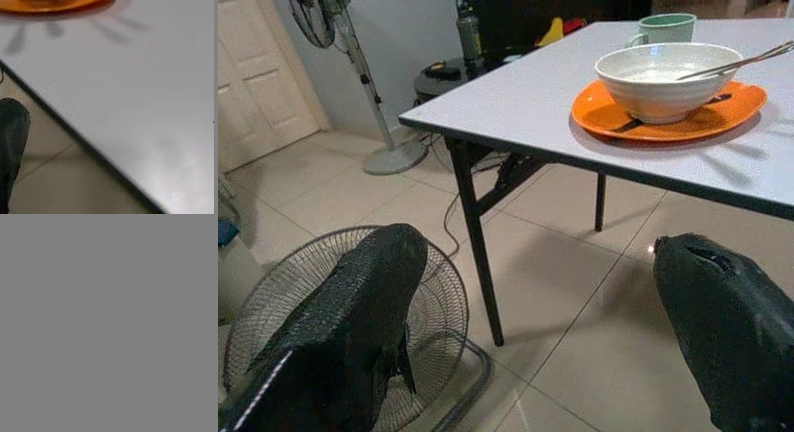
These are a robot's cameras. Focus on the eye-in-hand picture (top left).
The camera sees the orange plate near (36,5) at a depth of 37.4 cm.
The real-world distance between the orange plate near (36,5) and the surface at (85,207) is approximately 68.1 cm.
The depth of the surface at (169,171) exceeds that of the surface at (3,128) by 12.6 cm.
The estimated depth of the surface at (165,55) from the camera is 31.2 cm.
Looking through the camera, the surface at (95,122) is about 24.0 cm away.
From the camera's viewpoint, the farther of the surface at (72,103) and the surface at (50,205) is the surface at (50,205).
